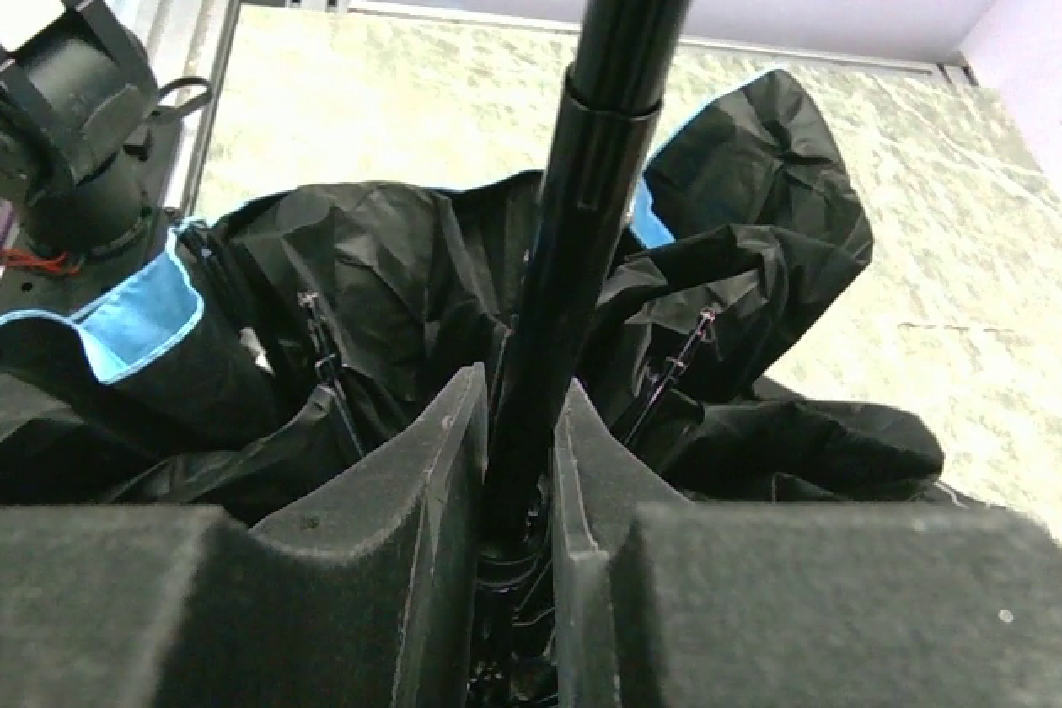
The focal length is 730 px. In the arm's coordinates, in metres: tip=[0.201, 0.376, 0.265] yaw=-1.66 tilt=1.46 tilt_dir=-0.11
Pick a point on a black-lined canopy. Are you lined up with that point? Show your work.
Black-lined canopy: pixel (376, 287)
Going straight down, the gripper lands at: (435, 622)
Gap right in the image ≈ -0.039 m
Gap up in the image ≈ 0.085 m
Image right, in the arm's axes = (cos(yaw), sin(yaw)) = (cos(-1.66), sin(-1.66)) = (-0.089, -0.996)
Image up, in the arm's axes = (-sin(yaw), cos(yaw)) = (0.996, -0.089)
Move = gap right × image right + gap up × image up = -0.039 × (-0.089, -0.996) + 0.085 × (0.996, -0.089) = (0.088, 0.031) m
Target = tip + move = (0.201, 0.376) + (0.088, 0.031) = (0.289, 0.407) m
Distance to move = √(0.088² + 0.031²) = 0.093 m
Lined up (within 0.02 m)? 0.093 ≥ 0.02, so no
